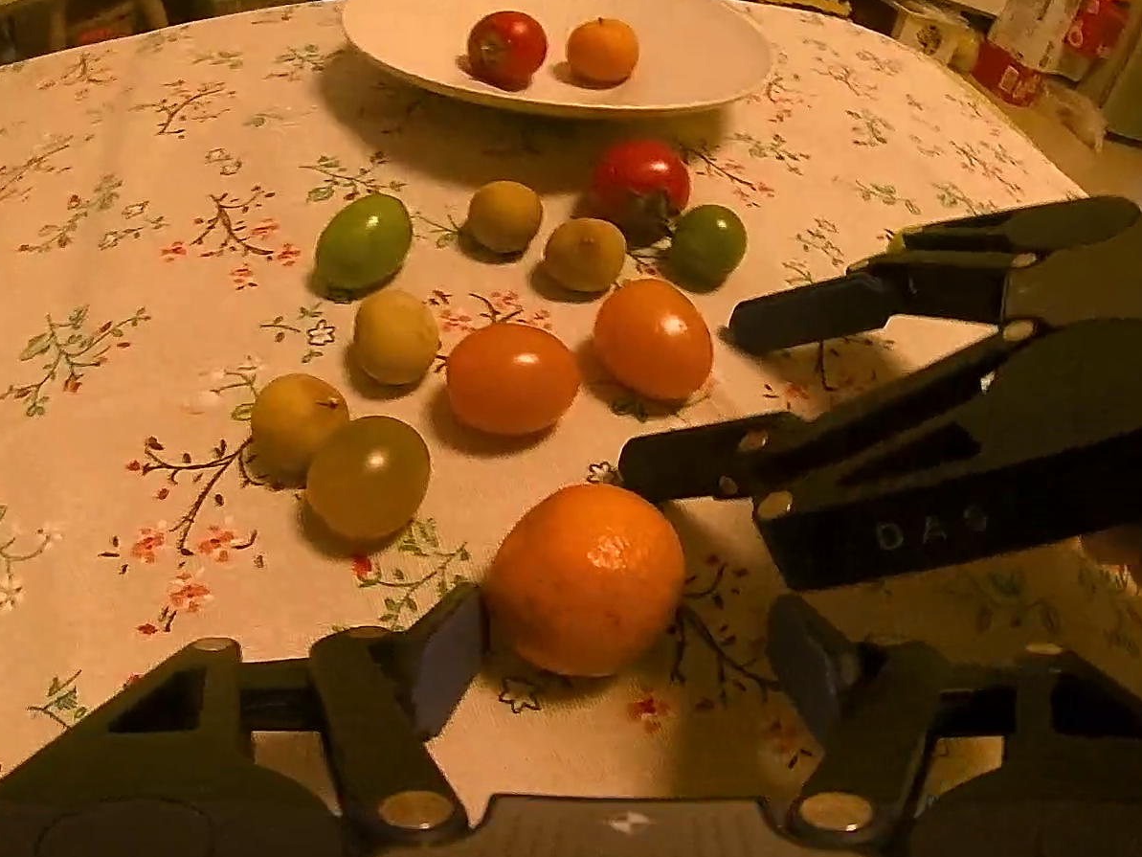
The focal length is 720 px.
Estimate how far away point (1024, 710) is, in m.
0.070
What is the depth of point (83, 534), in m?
0.149
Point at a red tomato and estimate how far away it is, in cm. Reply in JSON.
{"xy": [507, 45], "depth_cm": 29.0}
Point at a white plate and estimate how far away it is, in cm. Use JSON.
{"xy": [412, 19], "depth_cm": 30.6}
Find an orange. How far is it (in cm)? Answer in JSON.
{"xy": [582, 585], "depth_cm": 13.9}
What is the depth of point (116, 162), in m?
0.236
